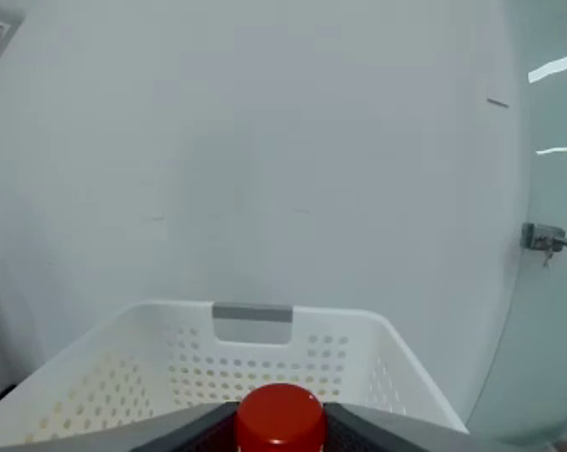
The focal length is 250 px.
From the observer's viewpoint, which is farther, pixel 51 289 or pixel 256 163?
pixel 51 289

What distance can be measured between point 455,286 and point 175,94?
3.398ft

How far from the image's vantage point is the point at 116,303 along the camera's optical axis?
79.2cm

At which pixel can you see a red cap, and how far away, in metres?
(281,429), 0.074 metres

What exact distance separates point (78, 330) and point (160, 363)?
947mm

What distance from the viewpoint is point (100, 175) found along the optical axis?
753 millimetres

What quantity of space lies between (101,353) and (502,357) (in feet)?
3.452

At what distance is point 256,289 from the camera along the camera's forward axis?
0.751m

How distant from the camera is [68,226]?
0.779 metres

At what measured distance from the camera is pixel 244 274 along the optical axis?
0.750 meters

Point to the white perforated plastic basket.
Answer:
(140, 373)

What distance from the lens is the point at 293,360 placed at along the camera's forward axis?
0.774 feet

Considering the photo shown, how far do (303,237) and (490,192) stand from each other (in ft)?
1.970

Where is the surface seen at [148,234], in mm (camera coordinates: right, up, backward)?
(-425, -15, -760)

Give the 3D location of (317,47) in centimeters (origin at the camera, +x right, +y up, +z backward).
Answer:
(9.2, 51.0, -67.8)

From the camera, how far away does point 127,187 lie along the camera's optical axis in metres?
0.751

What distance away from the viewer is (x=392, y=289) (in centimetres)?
72.1

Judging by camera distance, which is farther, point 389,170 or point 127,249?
point 127,249
